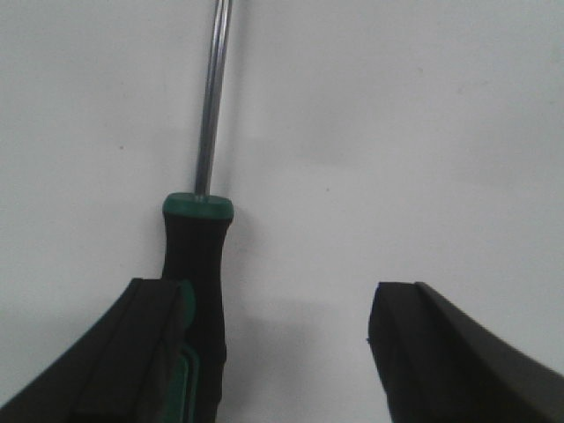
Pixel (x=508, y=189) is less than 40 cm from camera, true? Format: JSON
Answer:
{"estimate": true}
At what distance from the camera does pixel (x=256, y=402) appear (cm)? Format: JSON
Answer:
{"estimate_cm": 18.6}
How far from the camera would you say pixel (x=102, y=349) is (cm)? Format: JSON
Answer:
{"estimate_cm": 8.4}
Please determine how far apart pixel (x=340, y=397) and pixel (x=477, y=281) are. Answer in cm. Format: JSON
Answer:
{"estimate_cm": 7.4}
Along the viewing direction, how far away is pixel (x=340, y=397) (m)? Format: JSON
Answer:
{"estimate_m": 0.184}
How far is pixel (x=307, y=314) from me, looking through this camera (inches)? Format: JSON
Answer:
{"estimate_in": 7.1}
